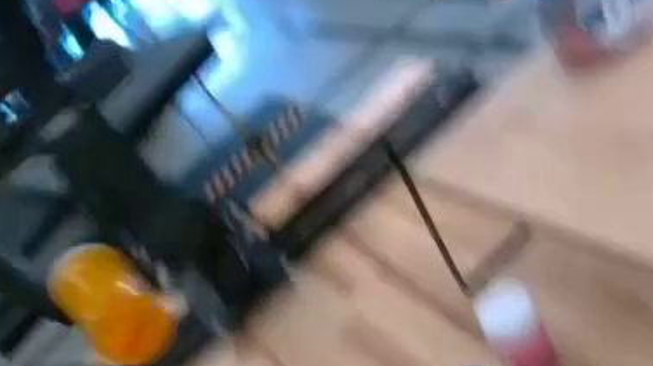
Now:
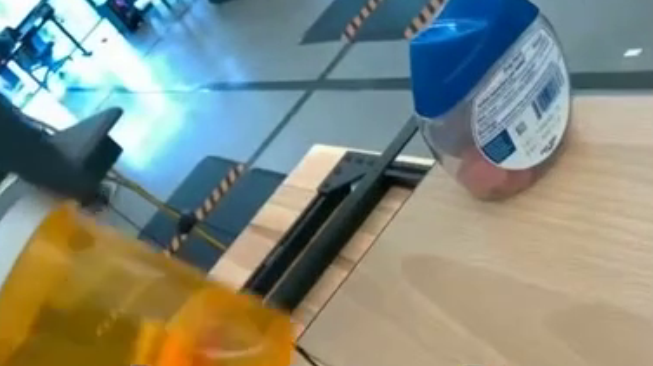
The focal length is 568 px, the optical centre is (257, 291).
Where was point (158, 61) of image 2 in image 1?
[229, 0]
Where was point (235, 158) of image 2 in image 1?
[296, 96]
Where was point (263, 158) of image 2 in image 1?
[325, 96]
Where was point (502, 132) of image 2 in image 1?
[598, 12]
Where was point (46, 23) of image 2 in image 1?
out of view
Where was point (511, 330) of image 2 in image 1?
[580, 152]
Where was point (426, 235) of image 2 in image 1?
[520, 97]
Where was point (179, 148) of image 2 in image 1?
[241, 83]
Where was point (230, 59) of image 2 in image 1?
[302, 1]
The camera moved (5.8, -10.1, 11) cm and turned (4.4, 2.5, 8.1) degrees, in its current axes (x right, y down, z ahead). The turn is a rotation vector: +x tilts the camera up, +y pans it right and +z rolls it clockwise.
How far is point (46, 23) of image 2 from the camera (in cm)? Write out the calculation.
Match in image 1: out of view, so can't triangulate
Depth ≈ 458.1 cm
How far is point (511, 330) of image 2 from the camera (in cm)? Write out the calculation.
Match in image 1: (580, 152)
Lens distortion: small
With the camera's turn undone = (580, 152) rotated by (-4.4, -2.5, -8.1) degrees = (524, 160)
Disparity in y = 160 - 330 = -170 px
Pixels from centre = 160 - 291 = -131 px
Depth = (focal length × move down - pixels from centre × move ahead) / disparity = (568 × (-10.1) - (-131) × 11) / (-170) = (-5736.8 - (-1441)) / (-170) = -4295.8 / (-170) = 25.3 cm
